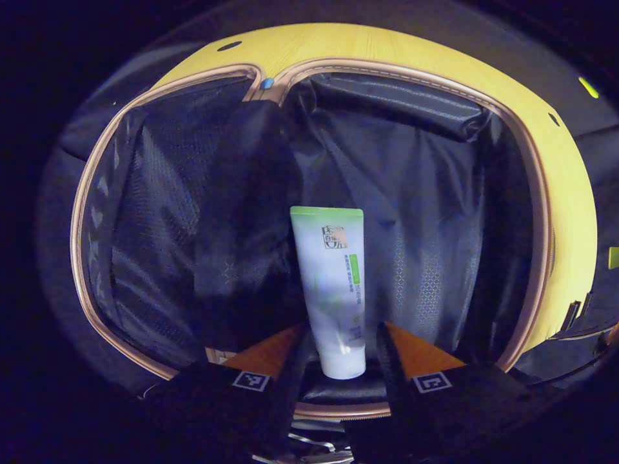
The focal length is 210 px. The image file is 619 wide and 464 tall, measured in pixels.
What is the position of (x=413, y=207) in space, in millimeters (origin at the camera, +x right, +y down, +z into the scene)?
(88, -24, 158)

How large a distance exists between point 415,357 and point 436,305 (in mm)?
92

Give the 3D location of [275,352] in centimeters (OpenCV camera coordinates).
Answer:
(-2.3, 7.6, 9.8)

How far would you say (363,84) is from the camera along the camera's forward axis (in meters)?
0.13

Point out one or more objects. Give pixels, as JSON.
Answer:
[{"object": "green band", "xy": [327, 211]}]

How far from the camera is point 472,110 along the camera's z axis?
120mm

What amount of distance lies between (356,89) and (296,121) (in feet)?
0.21

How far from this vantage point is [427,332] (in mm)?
146

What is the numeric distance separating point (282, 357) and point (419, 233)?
5.81 inches

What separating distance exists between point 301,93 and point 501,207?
0.22m

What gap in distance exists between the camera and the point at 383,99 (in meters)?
0.14

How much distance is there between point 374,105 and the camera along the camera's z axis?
149mm

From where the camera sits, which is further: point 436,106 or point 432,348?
point 436,106

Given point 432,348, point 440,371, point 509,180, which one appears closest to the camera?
point 440,371

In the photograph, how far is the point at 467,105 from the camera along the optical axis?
11.8 cm

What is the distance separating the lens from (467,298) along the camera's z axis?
0.15 m

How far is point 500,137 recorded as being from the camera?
0.391ft

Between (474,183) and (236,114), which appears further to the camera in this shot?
(474,183)
